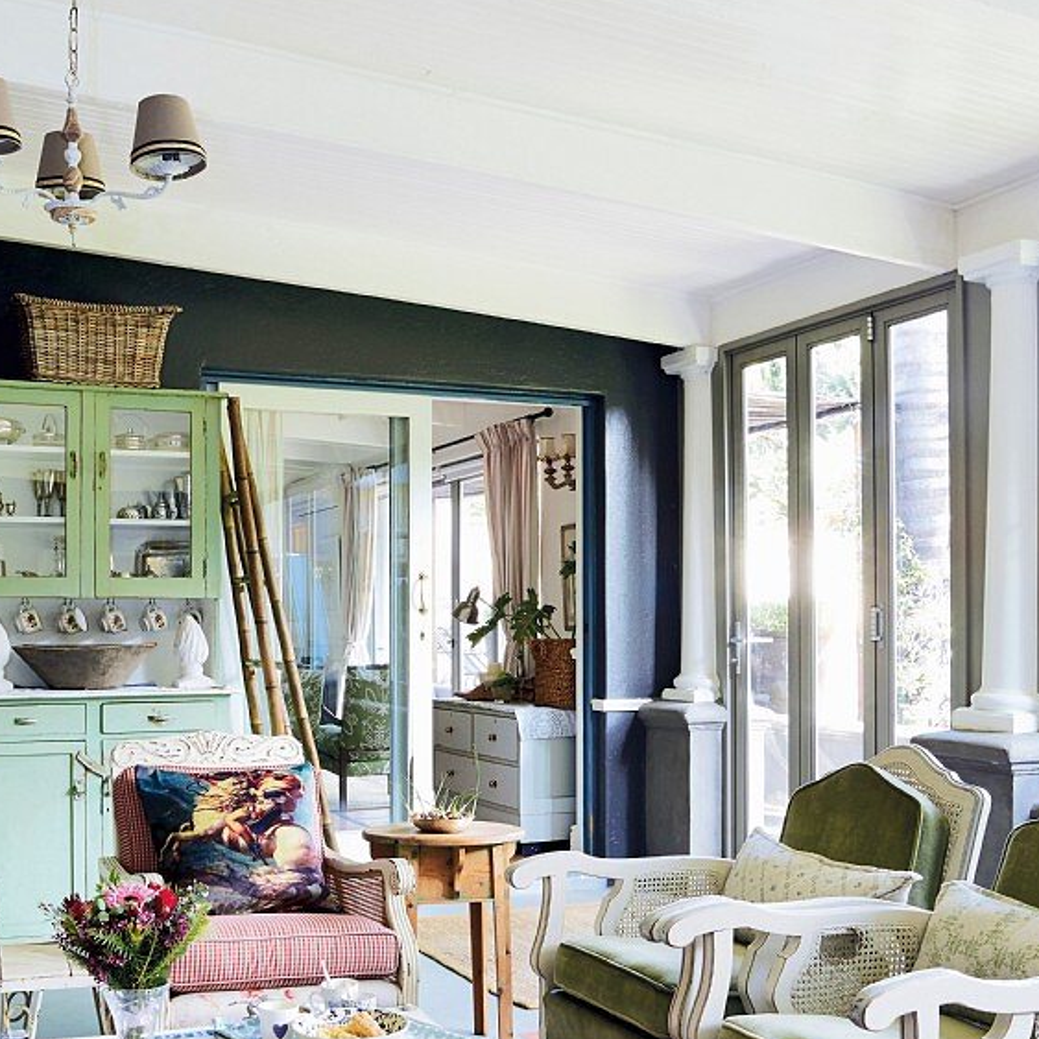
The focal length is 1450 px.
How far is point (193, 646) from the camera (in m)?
6.07
